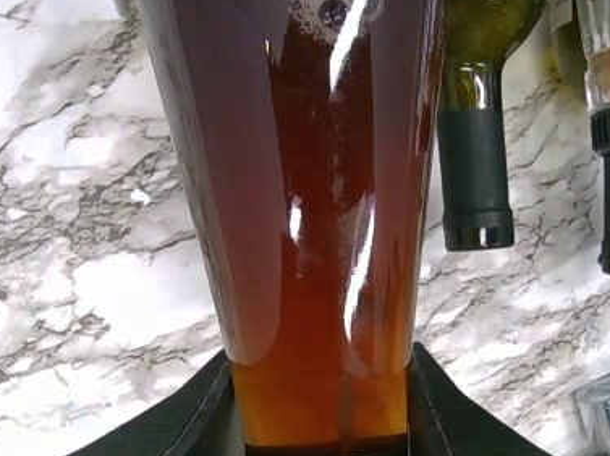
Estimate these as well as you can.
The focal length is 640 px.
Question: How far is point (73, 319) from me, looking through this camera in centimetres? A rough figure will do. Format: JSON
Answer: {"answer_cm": 27}

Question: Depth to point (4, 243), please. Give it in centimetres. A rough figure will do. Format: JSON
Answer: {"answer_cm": 27}

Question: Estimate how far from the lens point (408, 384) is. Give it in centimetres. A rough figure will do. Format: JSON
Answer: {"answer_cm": 12}

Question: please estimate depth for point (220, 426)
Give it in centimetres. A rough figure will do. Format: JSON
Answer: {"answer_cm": 10}

